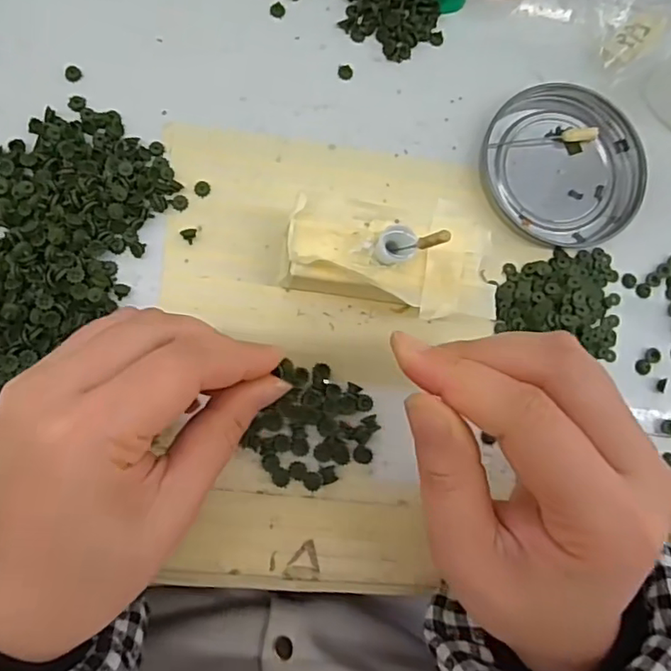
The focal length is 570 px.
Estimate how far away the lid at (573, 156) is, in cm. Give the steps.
Endpoints: (479, 165), (646, 165)
Actual size ≈ 8.1 cm
Apparent size = 646 - 479 = 167 px
Distance = focal length * actual size / apparent size = 570 * 8.1 / 167 = 27.6 cm
